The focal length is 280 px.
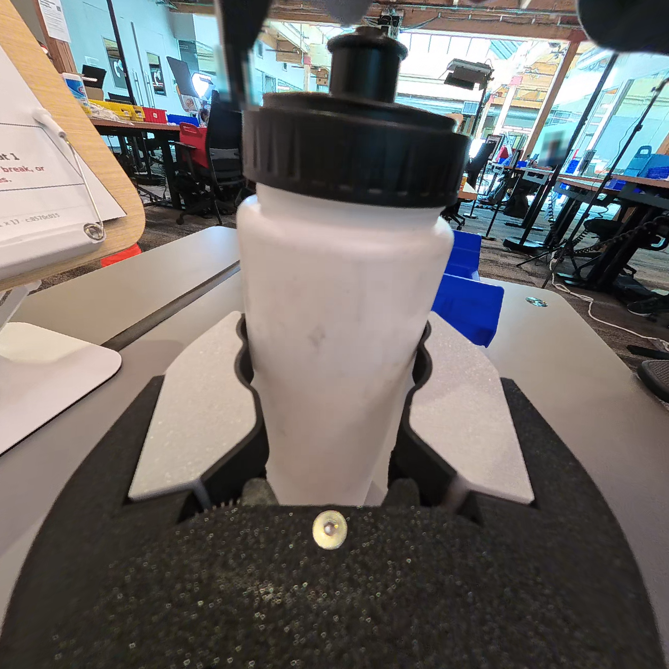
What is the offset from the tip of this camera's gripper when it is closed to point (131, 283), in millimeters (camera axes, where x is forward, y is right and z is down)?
(262, -292, -64)

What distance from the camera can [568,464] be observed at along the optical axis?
63mm

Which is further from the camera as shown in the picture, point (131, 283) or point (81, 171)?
point (131, 283)

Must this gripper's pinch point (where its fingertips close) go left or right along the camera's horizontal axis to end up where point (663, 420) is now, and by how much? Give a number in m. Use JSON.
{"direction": "right", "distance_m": 0.346}

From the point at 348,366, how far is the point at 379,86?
74 mm

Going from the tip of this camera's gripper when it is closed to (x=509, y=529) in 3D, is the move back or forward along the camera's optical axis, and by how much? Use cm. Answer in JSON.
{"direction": "back", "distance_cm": 9.1}

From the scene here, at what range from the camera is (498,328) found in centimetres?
41.5

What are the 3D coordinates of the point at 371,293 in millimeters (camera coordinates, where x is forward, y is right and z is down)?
(75, 10, -11)

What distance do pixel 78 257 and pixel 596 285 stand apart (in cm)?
344.8

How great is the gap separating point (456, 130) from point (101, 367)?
1.068ft

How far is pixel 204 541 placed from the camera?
4.7 cm

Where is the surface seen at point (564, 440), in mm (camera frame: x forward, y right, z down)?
(258, 211, 98)

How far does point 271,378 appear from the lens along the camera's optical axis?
10.2cm

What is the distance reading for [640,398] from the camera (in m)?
0.318

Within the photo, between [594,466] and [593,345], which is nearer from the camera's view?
[594,466]

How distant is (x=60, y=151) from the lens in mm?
203

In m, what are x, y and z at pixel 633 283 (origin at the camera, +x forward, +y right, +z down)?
(2.489, 2.656, -0.450)

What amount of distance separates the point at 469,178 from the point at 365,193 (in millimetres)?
3788

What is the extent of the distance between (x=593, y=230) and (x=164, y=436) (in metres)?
3.772

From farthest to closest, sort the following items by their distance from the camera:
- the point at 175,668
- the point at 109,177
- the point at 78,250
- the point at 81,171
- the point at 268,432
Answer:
the point at 109,177
the point at 81,171
the point at 78,250
the point at 268,432
the point at 175,668

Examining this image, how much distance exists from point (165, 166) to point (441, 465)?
3619 mm

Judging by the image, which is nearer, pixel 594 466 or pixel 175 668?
pixel 175 668

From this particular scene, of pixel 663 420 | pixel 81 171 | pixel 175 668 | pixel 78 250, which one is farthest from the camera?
pixel 663 420

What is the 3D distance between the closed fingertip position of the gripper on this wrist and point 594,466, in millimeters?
271

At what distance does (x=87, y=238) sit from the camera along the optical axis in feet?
0.617

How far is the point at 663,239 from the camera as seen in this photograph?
97.35 inches

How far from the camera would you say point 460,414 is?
0.075 m
